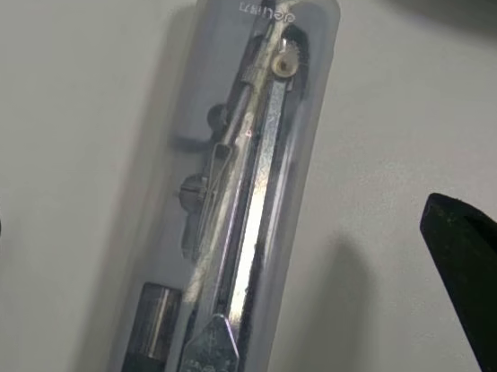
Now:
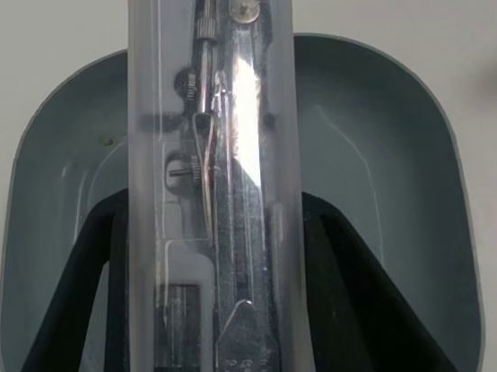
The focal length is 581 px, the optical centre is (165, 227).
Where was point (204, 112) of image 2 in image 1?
moved
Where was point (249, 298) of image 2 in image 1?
moved
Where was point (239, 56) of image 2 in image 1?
moved
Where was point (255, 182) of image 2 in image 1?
moved
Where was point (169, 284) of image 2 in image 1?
moved
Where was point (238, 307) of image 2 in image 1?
moved
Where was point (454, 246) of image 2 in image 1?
out of view
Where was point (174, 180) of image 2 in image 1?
moved
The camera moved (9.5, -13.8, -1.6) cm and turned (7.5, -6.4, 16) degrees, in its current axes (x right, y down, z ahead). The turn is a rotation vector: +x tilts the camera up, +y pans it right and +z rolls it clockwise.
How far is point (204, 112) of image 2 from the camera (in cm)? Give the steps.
Same point in image 1: it moved, so can't triangulate
Estimated depth ≈ 11.6 cm
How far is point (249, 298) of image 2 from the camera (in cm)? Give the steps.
Same point in image 1: it moved, so can't triangulate
Estimated depth ≈ 11.0 cm
